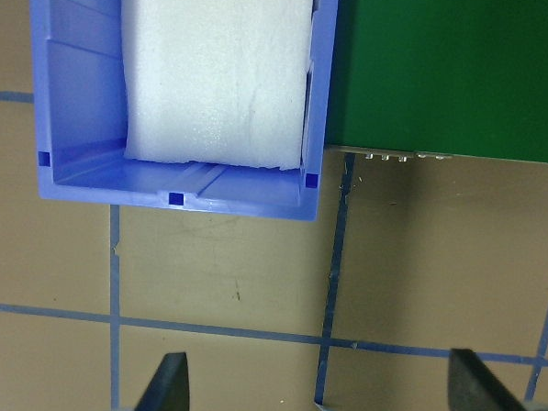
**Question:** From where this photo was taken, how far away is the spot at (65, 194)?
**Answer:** 30.8 centimetres

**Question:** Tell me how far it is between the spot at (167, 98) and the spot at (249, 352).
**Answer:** 29.1 centimetres

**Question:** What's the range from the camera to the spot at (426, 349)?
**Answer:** 47.4 centimetres

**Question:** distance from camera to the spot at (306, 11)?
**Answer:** 36.9 centimetres

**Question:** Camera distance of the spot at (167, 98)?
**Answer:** 39.2 centimetres

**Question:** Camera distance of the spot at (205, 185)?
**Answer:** 33.1 centimetres

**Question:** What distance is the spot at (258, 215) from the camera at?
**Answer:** 30.3 centimetres

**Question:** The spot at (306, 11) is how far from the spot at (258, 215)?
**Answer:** 19.1 centimetres

